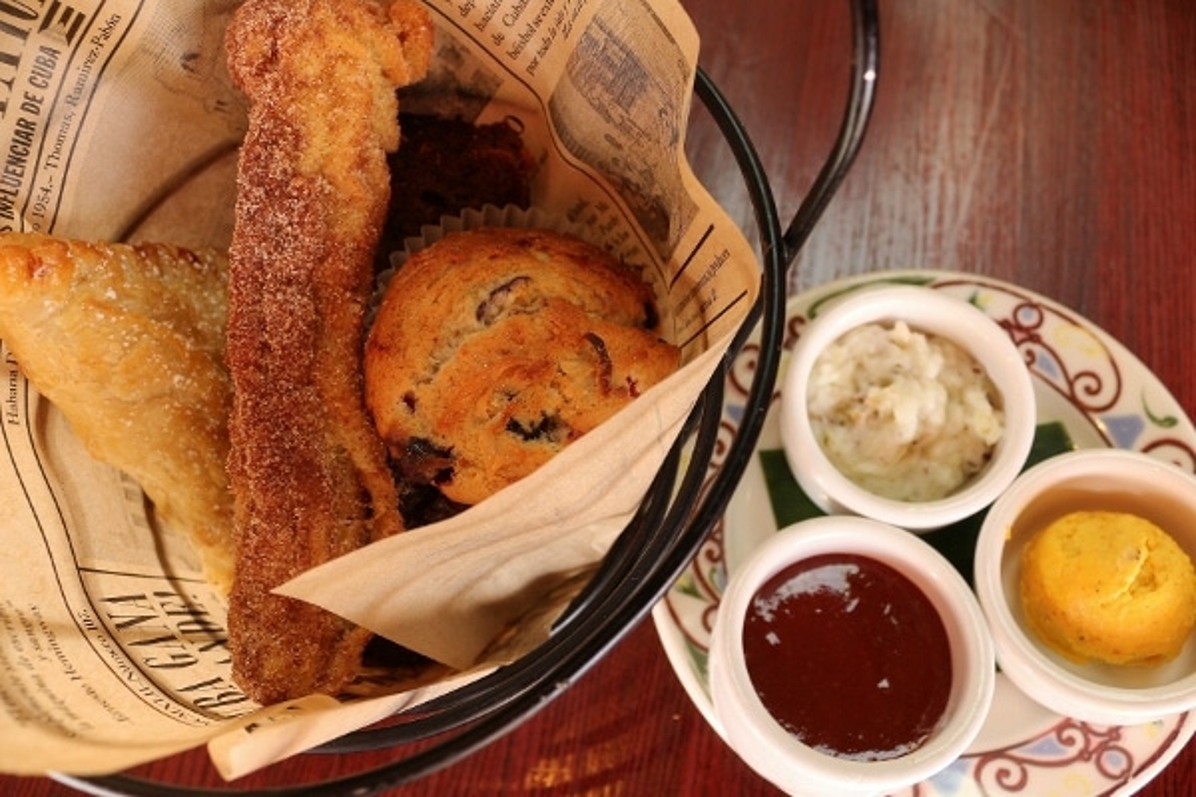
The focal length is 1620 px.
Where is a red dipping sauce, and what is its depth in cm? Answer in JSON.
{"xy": [848, 656], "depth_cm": 40.9}
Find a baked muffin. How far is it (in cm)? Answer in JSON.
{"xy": [505, 353], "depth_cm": 38.4}
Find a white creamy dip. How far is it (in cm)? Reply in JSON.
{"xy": [903, 411], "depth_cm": 42.6}
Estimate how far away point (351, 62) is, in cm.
38.7
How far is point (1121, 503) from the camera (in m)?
0.429
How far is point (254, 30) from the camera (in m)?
0.384
